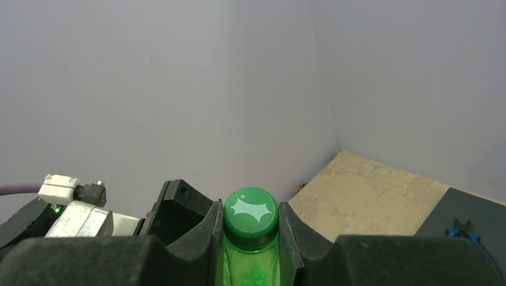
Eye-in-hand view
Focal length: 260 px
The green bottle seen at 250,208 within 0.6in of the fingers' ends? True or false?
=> false
